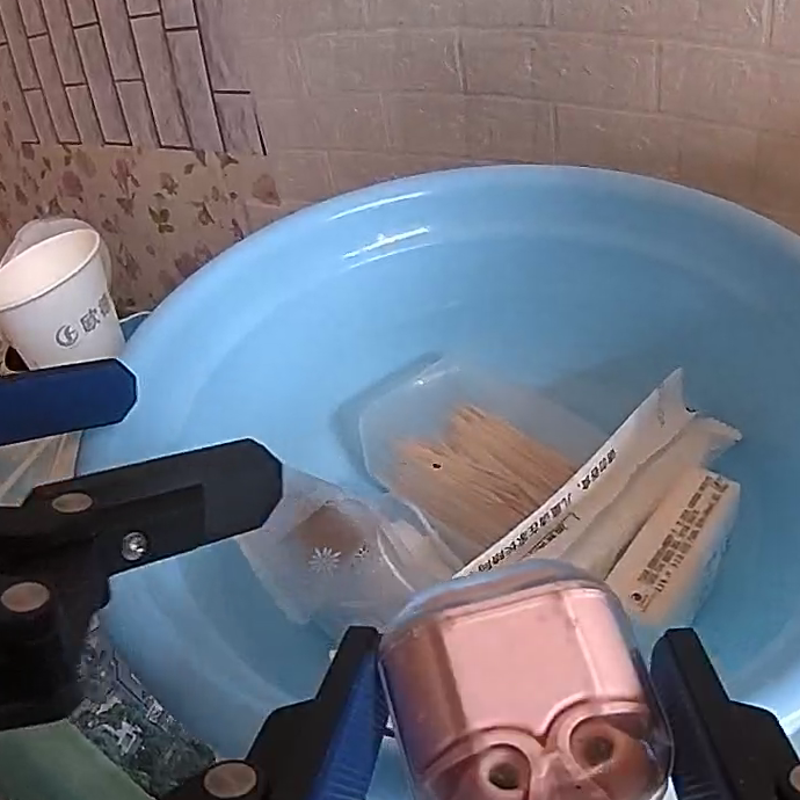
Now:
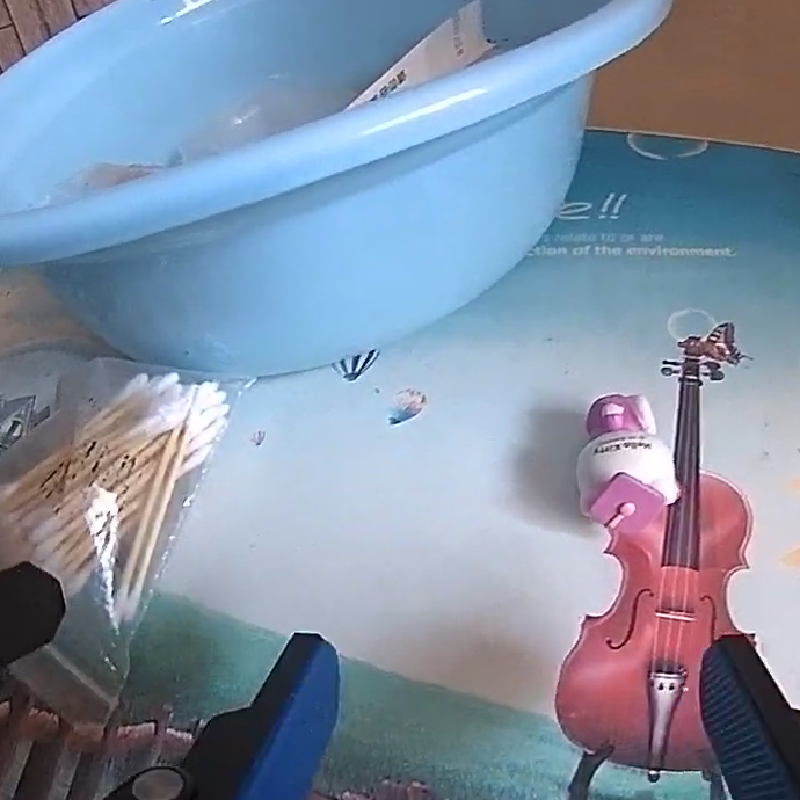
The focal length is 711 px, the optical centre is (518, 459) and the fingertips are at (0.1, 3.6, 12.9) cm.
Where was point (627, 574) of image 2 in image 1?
out of view
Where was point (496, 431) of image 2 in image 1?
out of view
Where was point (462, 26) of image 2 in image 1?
[666, 398]
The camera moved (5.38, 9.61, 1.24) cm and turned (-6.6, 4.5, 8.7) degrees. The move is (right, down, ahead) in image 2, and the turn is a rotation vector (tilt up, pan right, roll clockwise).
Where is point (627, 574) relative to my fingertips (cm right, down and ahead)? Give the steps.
Match in image 1: out of view, so can't triangulate
Depth ≈ 16.5 cm
Right of the camera = (x - centre x) · depth / focal length = (627 - 518) · 16.5 / 711 = 2.5 cm
Down from the camera = (y - centre y) · depth / focal length = (574 - 459) · 16.5 / 711 = 2.7 cm
From the fingertips = (right, down, depth) - fingertips = (2.5, 2.7, 16.5) - (0.1, 3.6, 12.9) = (2.4, -0.9, 3.6) cm
Between the fingers? no
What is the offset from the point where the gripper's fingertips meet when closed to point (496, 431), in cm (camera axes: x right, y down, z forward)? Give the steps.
Match in image 1: out of view, so can't triangulate
Depth ≈ 19.3 cm
Right of the camera = (x - centre x) · depth / focal length = (496 - 518) · 19.3 / 711 = -0.6 cm
Down from the camera = (y - centre y) · depth / focal length = (431 - 459) · 19.3 / 711 = -0.8 cm
From the fingertips = (right, down, depth) - fingertips = (-0.6, -0.8, 19.3) - (0.1, 3.6, 12.9) = (-0.7, -4.4, 6.4) cm
Between the fingers? no
